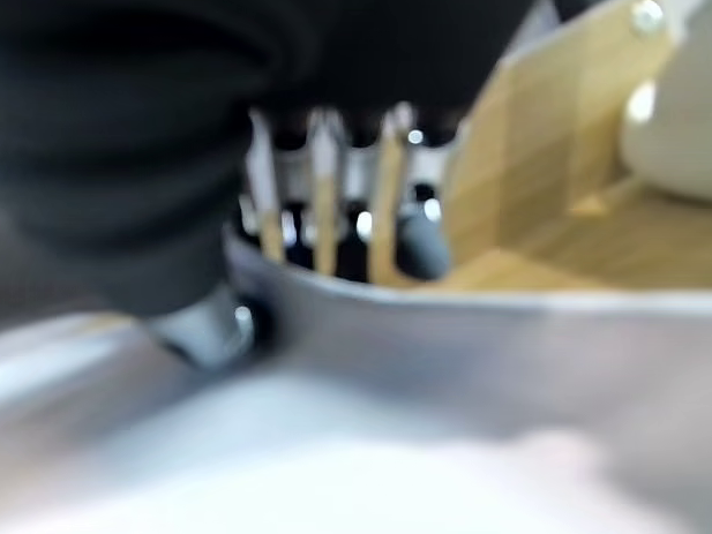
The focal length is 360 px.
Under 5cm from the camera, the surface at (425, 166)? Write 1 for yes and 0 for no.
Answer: 0
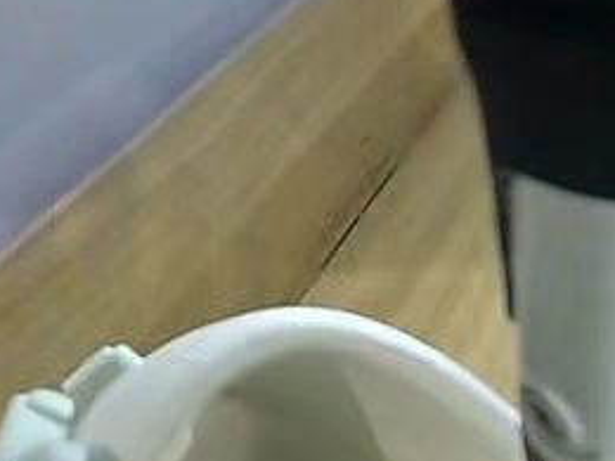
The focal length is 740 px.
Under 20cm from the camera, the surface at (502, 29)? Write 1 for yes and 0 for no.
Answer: 1
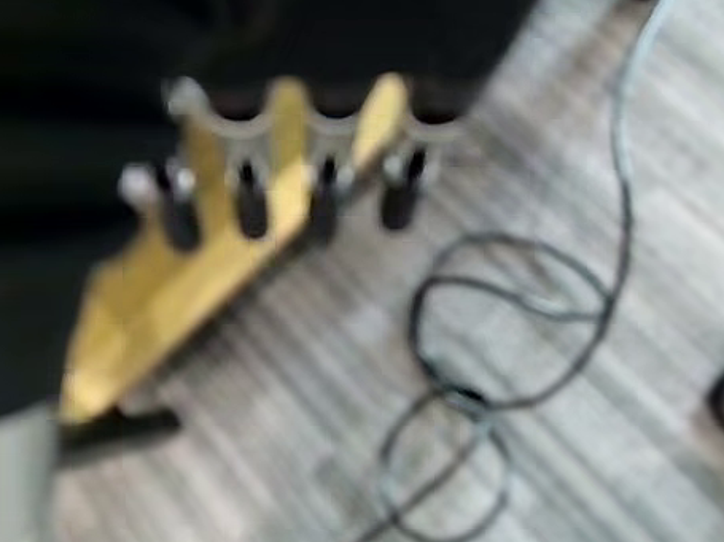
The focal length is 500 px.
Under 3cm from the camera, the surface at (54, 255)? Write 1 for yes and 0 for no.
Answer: 0
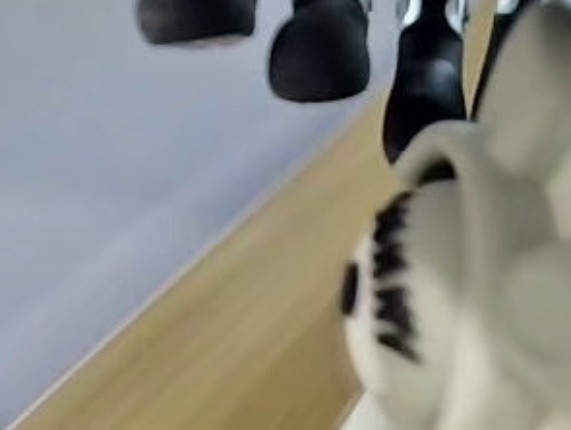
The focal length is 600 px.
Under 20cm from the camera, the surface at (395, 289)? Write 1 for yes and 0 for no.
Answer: 1
